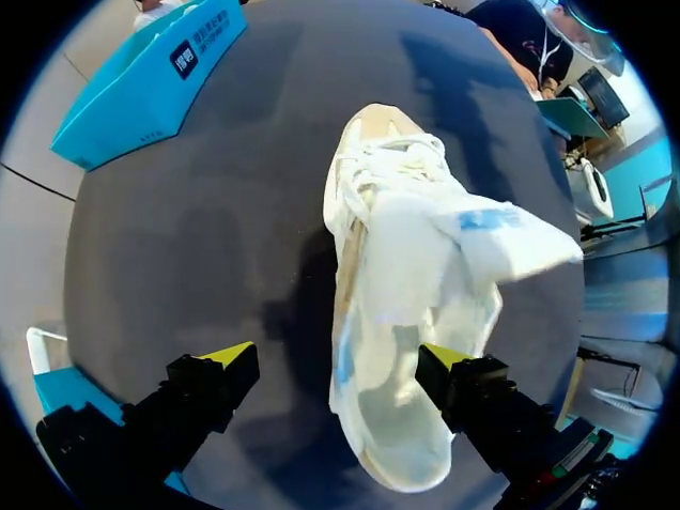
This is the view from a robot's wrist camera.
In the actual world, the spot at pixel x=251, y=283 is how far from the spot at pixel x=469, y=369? 0.184 m.
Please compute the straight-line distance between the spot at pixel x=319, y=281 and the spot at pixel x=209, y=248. 0.116 m.
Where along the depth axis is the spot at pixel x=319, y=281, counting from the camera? 0.197 m.
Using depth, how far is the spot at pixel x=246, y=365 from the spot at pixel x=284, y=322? 0.104 m.
